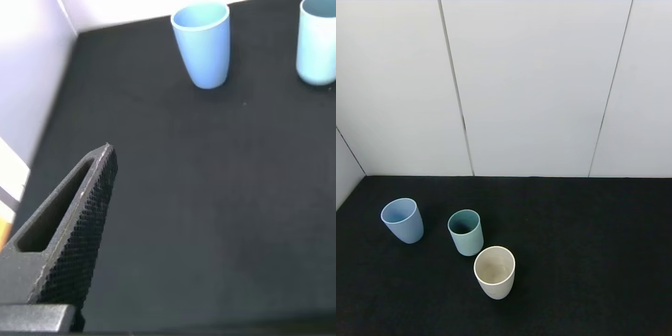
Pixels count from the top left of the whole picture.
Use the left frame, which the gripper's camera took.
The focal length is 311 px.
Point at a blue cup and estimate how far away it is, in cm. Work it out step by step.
Pixel: (201, 43)
Opposite edges: (178, 45), (229, 45)
Size in the image = 229 − 178 = 51 px
Real size ≈ 7.1 cm
Distance = focal length × real size / size in the image = 311 × 7.1 / 51 = 43.3 cm
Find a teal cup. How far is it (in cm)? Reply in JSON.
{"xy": [327, 40], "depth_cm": 37.9}
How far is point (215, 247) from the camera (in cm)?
31.2
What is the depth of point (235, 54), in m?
0.523
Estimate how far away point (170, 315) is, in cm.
27.8
